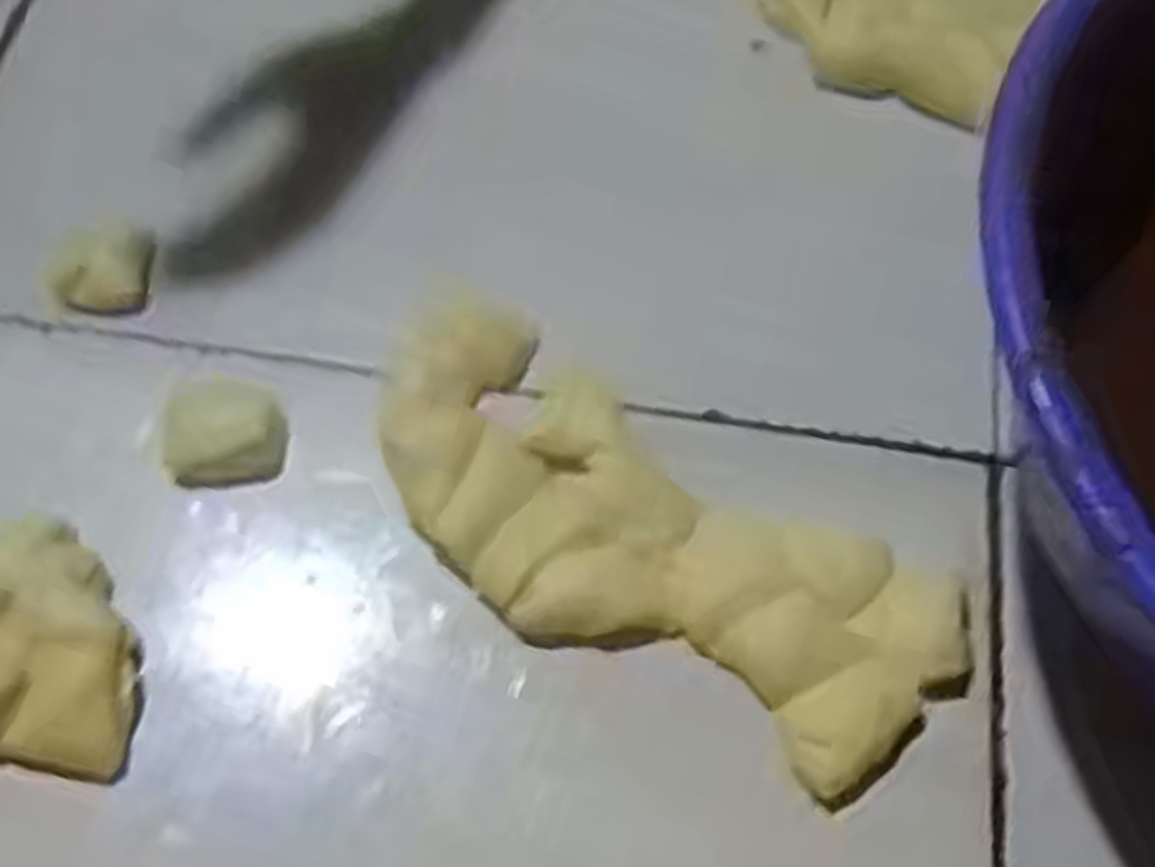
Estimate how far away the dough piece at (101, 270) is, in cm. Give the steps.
Edges: (47, 272), (152, 272)
True size ≈ 4.7 cm
Apparent size = 152 − 47 = 105 px
Focal length ≈ 1210 px
Depth = focal length × true size ÷ apparent size = 1210 × 4.7 ÷ 105 = 54.2 cm
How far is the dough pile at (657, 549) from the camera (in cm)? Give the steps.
Edges: (398, 351), (963, 691)
True size ≈ 25.9 cm
Apparent size = √((963 − 398)² + (691 − 351)²) = 659 px
Depth = focal length × true size ÷ apparent size = 1210 × 25.9 ÷ 659 = 47.6 cm
